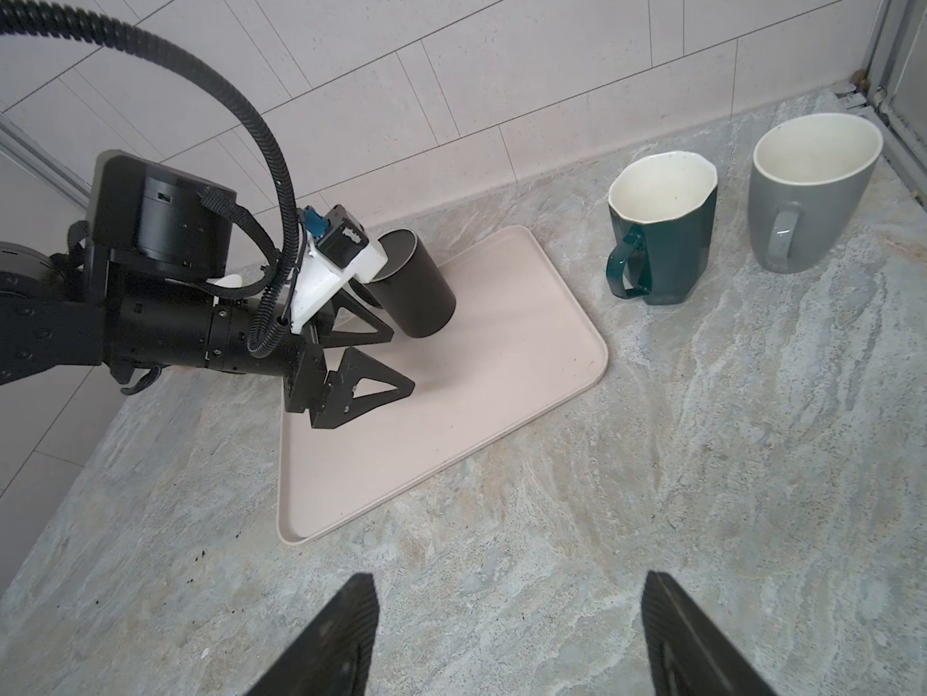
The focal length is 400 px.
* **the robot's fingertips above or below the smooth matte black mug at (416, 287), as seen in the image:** below
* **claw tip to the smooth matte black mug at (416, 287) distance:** 15.6 inches
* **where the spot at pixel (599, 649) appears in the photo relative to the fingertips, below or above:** below
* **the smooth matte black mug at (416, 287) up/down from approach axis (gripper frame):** down by 1.5 inches
